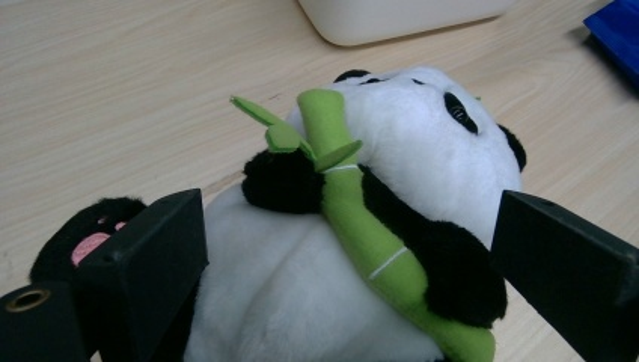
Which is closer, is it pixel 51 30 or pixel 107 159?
pixel 107 159

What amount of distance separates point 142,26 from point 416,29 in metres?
0.28

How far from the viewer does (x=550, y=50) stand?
1.177 feet

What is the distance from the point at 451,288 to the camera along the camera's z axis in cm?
10.5

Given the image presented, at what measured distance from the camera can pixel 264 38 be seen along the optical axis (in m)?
0.33

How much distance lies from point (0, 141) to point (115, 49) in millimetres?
122

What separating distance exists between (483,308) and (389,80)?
0.341 feet

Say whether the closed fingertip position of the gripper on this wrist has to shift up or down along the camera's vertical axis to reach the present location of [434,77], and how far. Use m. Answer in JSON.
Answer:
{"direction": "up", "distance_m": 0.060}

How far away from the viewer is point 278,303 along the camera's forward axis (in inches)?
4.17

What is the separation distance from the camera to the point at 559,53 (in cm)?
35.8

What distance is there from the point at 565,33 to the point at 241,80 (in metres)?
0.37

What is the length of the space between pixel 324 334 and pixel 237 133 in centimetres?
20.2

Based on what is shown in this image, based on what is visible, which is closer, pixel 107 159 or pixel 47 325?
pixel 47 325

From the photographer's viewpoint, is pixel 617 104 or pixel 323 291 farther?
pixel 617 104

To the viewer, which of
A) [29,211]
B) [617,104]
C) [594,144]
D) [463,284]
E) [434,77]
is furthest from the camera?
[617,104]

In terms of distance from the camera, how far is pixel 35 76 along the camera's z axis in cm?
28.4

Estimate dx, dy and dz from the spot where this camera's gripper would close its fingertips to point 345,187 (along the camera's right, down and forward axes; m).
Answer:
(0.000, -0.005, 0.006)

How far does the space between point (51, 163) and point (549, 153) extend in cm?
40.7

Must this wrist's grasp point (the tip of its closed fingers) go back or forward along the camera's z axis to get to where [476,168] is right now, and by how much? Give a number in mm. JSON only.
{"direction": "forward", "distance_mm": 32}

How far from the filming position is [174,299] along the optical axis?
7.5 cm

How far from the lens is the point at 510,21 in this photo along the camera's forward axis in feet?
1.25

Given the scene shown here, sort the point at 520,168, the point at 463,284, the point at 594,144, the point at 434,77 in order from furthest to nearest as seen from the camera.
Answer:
1. the point at 594,144
2. the point at 520,168
3. the point at 434,77
4. the point at 463,284

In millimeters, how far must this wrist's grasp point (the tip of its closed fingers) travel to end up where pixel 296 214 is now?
23

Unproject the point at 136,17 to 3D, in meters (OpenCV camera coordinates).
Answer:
(-0.188, -0.168, 0.332)

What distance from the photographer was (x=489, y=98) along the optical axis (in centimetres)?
31.5

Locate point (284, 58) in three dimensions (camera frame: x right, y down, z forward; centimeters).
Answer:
(-3.5, -12.0, 31.9)

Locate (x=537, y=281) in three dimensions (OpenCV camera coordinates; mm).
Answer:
(54, 25, 80)
